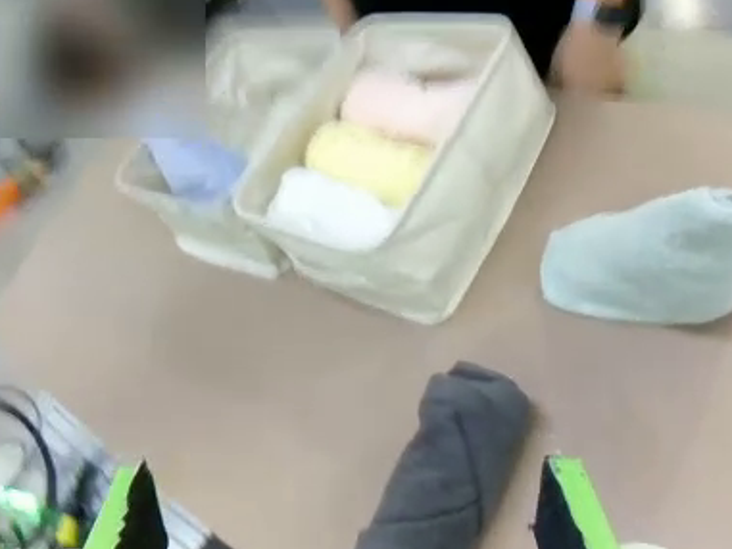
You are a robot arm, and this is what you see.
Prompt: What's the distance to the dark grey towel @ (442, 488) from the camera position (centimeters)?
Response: 51.5 cm

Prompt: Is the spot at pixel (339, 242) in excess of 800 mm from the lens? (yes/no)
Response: No

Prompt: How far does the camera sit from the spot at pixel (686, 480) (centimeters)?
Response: 48.9 cm

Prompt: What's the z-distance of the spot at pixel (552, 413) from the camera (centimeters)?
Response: 57.2 cm

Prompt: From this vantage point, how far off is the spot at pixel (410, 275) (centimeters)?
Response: 61.2 cm

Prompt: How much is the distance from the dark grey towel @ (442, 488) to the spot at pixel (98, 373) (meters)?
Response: 0.553 m

